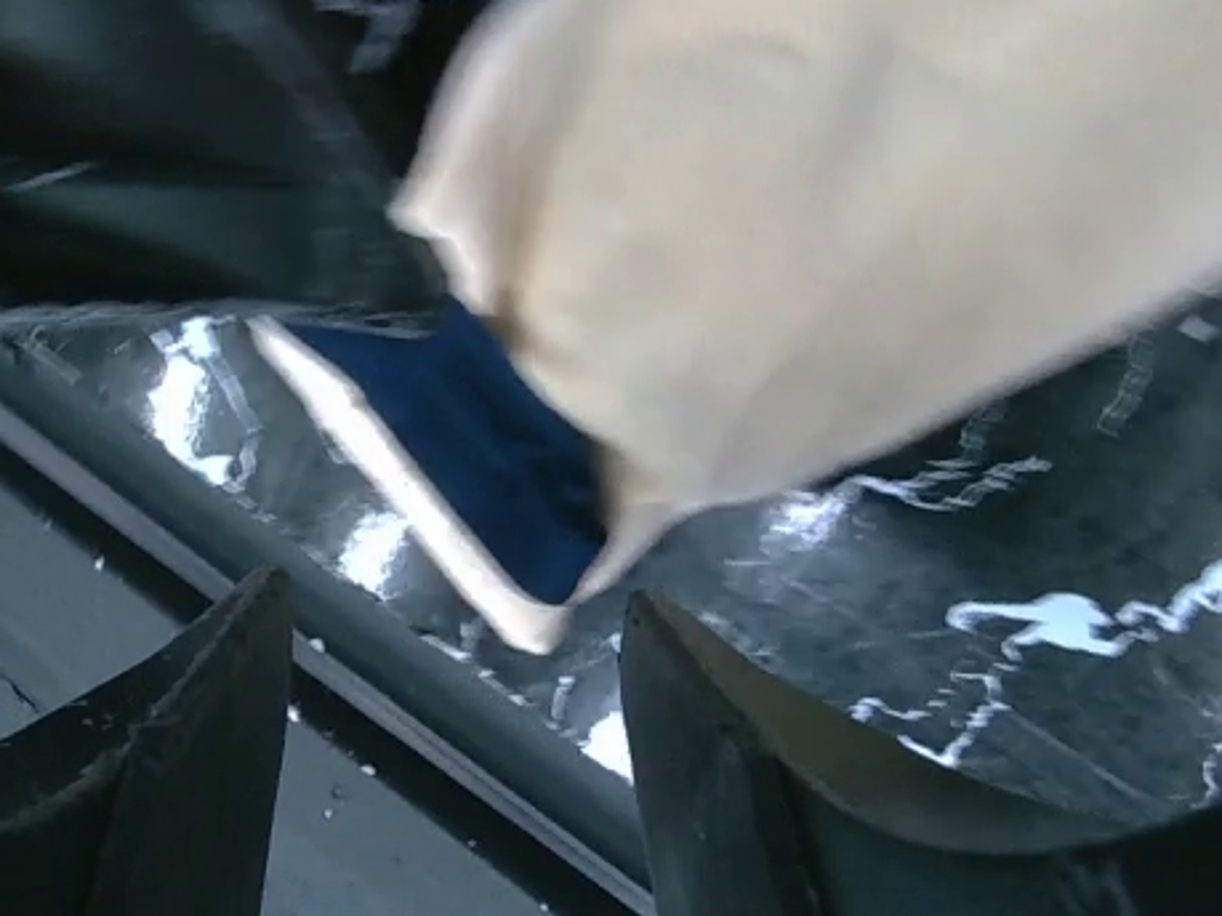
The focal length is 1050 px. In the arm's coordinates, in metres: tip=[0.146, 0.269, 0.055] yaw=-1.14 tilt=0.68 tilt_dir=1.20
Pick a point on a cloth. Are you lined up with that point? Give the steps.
Cloth: pixel (842, 126)
Spot straight below the gripper: (527, 537)
Offset right in the image ~ 0.040 m
Offset up in the image ~ 0.065 m
Image right, in the arm's axes = (cos(yaw), sin(yaw)) = (cos(-1.14), sin(-1.14)) = (0.418, -0.909)
Image up, in the arm's axes = (-sin(yaw), cos(yaw)) = (0.909, 0.418)
Move = offset right * image right + offset up * image up = 0.040 * (0.418, -0.909) + 0.065 * (0.909, 0.418) = (0.076, -0.009) m
New position = tip + move = (0.146, 0.269) + (0.076, -0.009) = (0.222, 0.260) m
Length of the move = sqrt(0.076**2 + (-0.009)**2) = 0.077 m
Lined up (within 0.02 m)? 0.077 >= 0.02, so no
